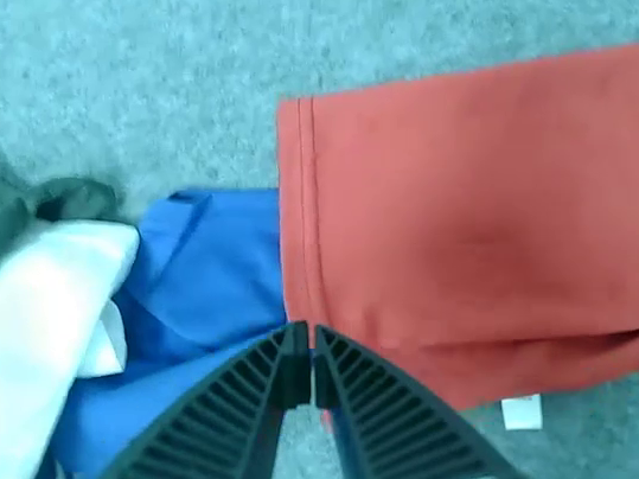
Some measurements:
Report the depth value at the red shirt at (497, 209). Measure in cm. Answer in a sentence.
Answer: The estimated depth of the red shirt at (497, 209) from the camera is 23.8 cm.
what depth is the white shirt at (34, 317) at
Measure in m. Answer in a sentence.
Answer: From the viewpoint of this photo, the white shirt at (34, 317) is 0.227 m away.
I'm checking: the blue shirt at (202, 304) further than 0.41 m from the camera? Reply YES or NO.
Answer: NO
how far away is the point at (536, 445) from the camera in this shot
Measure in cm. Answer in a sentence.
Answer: From the viewpoint of this photo, the point at (536, 445) is 21.6 cm away.
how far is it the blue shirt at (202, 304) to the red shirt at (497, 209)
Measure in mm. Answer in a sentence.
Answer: The blue shirt at (202, 304) and the red shirt at (497, 209) sit about 145 mm from each other.
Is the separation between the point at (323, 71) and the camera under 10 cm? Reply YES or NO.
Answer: NO
